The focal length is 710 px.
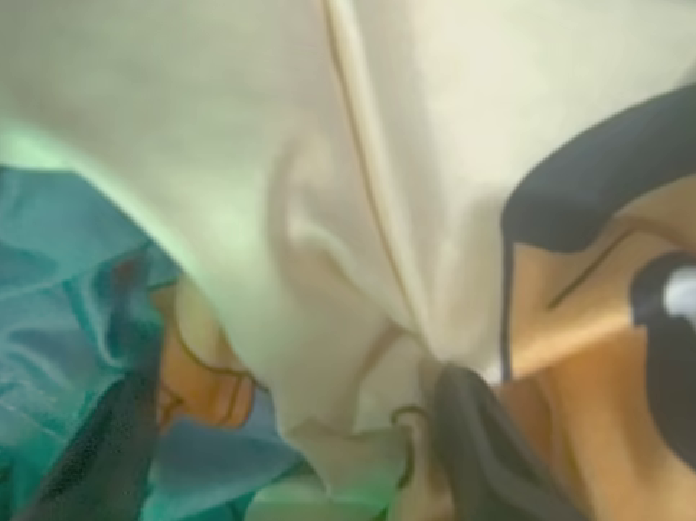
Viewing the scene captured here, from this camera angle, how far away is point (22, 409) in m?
0.130

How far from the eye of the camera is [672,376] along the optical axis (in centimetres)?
9.7

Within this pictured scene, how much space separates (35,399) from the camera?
5.07 inches

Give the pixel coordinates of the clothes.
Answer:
(332,128)

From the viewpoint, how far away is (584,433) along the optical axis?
0.329 ft
